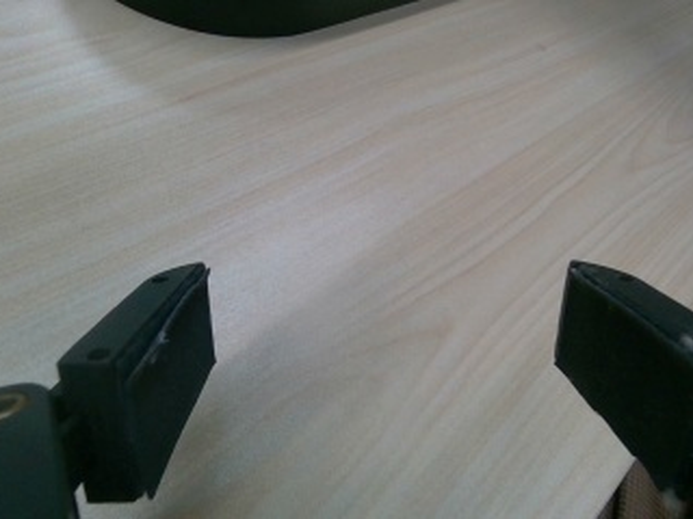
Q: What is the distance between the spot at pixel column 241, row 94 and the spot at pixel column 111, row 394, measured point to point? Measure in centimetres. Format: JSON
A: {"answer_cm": 14.2}
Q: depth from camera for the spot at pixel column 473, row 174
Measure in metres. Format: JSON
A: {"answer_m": 0.193}
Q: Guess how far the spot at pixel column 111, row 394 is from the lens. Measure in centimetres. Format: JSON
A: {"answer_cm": 6.3}
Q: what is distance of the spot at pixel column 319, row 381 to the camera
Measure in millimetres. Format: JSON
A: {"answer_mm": 137}
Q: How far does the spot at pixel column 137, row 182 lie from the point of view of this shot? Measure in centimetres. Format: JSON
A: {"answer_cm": 15.0}
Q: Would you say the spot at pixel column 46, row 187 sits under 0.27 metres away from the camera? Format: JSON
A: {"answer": true}
